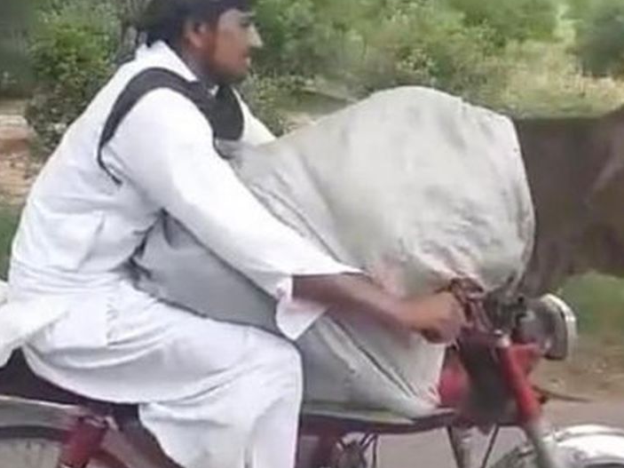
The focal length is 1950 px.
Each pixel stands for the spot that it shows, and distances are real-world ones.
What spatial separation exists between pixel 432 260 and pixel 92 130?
2.39 ft

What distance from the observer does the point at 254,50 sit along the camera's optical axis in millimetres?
4243

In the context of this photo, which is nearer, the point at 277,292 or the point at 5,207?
the point at 277,292

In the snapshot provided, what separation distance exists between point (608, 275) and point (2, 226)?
20.0 feet

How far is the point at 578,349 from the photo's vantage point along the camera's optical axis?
779 centimetres

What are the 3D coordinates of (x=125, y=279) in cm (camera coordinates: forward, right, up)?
(402, -38, -9)

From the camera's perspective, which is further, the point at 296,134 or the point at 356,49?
the point at 356,49

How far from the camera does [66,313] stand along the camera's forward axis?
3984 mm

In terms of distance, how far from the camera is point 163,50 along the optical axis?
3986 millimetres

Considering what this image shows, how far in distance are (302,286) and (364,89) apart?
776 cm

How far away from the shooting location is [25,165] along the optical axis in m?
11.7

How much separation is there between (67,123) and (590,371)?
458cm

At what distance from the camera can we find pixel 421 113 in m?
3.96

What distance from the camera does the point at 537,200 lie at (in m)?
3.88

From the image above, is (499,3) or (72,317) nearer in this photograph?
(72,317)

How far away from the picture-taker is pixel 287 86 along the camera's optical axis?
453 inches

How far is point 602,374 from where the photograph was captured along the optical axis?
298 inches

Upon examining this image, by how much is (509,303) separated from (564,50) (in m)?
7.63

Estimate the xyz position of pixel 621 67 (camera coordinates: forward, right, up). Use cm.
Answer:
(1108, 176, 95)

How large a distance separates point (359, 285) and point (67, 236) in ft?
2.09

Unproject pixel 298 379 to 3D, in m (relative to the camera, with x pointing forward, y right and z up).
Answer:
(3.88, -0.03, -0.29)
